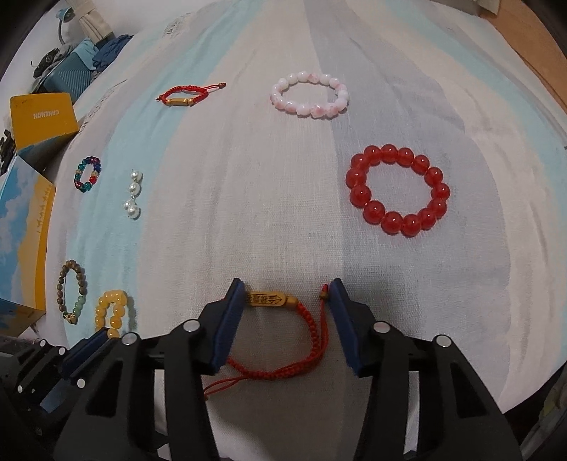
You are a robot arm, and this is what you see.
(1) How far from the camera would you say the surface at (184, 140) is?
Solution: The depth is 0.177 m.
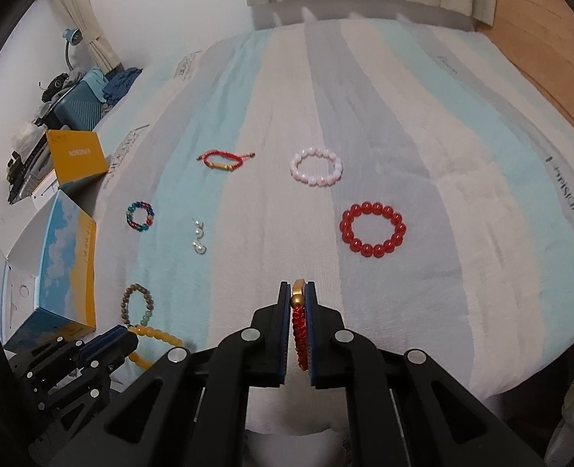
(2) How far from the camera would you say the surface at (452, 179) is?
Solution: The depth is 0.271 m.
